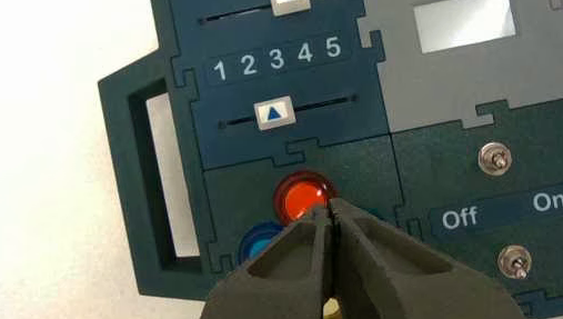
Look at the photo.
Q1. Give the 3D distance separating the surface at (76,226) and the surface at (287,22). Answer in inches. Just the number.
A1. 8.5

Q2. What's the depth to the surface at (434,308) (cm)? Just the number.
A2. 7.7

